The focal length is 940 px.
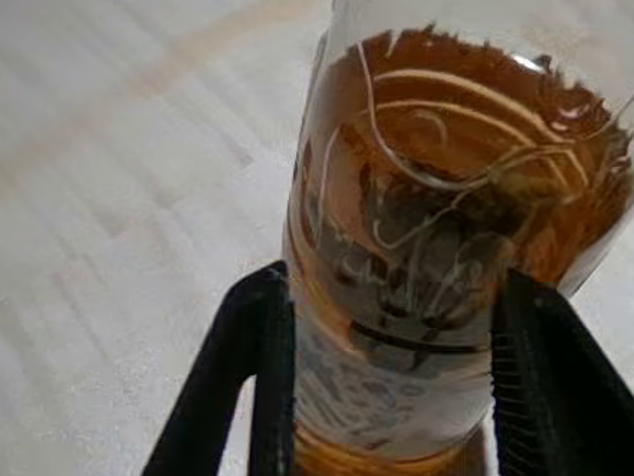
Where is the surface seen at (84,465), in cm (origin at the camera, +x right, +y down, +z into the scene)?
(-7.0, 6.8, 27.6)

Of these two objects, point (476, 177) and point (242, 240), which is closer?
point (476, 177)

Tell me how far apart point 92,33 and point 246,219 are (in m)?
0.100

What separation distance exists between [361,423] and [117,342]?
0.110 metres

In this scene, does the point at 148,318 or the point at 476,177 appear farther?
the point at 148,318

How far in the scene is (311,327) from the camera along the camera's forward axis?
0.627ft

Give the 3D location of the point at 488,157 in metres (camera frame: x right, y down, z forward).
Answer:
(0.025, -0.012, 0.139)

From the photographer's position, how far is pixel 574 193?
0.145 m

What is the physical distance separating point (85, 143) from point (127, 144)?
15 millimetres

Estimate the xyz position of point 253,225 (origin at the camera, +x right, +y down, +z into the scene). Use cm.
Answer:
(-2.2, -0.4, 32.7)

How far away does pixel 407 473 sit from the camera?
25.9 cm

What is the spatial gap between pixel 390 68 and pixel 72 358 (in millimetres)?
190

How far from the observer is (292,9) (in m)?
0.383

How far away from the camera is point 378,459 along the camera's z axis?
242 millimetres

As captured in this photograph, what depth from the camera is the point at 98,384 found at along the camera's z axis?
0.289 meters

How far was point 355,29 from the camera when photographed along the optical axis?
0.463ft

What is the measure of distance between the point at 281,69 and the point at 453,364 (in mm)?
206

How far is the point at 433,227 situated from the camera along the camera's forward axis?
153mm

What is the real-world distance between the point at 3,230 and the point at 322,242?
0.178 m

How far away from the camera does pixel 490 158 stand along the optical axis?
5.48 inches
